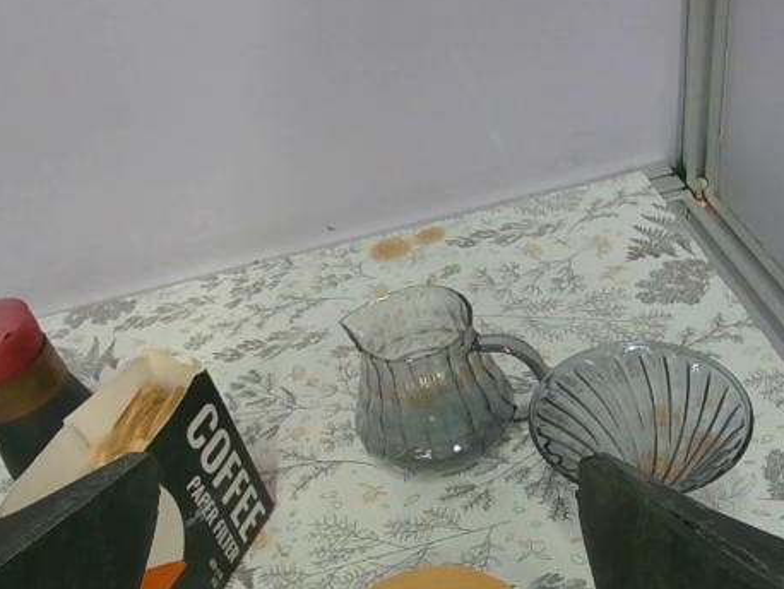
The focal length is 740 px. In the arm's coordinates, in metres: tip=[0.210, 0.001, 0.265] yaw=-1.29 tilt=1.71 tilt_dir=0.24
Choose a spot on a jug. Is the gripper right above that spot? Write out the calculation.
Jug: pixel (435, 398)
Spot straight below the gripper: below the picture
Offset right in the picture ≈ -0.009 m
Offset up in the picture ≈ 0.236 m
Picture right, in the arm's axes = (cos(yaw), sin(yaw)) = (cos(-1.29), sin(-1.29)) = (0.277, -0.961)
Picture up, in the arm's axes = (-sin(yaw), cos(yaw)) = (0.961, 0.277)
Move = offset right · picture right + offset up · picture up = -0.009 · (0.277, -0.961) + 0.236 · (0.961, 0.277) = (0.224, 0.074) m
Goal = tip + move = (0.210, 0.001) + (0.224, 0.074) = (0.434, 0.075) m
Distance to move = √(0.224² + 0.074²) = 0.236 m
Lined up (within 0.02 m)? 0.236 ≥ 0.02, so no
